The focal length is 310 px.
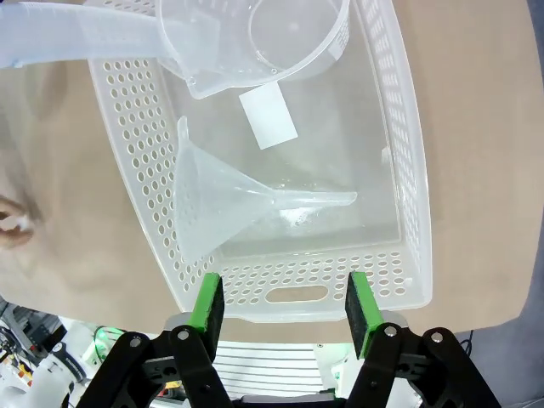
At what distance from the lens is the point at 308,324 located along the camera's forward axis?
1.097ft

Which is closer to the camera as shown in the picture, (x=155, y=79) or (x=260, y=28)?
(x=260, y=28)

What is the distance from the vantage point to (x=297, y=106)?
247 millimetres

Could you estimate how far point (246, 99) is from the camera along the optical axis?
255mm

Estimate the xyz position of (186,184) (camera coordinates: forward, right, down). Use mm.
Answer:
(290, -85, -23)

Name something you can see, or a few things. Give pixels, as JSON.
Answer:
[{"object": "clear funnel", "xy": [230, 208]}, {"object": "basket", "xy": [399, 170]}]

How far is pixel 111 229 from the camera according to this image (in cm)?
35.9

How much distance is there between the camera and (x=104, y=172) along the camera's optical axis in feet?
1.071

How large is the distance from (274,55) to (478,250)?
261 millimetres

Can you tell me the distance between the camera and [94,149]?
317 mm

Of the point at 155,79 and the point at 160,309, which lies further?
the point at 160,309

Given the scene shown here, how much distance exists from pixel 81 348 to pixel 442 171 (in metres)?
0.920

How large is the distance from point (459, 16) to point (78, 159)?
43.3cm

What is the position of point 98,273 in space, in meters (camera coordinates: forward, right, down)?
(0.405, -0.265, 0.099)

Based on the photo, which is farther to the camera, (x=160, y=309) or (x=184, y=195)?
(x=160, y=309)

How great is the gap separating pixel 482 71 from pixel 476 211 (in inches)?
4.88

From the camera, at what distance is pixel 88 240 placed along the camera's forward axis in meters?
0.382

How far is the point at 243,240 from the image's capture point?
0.312m
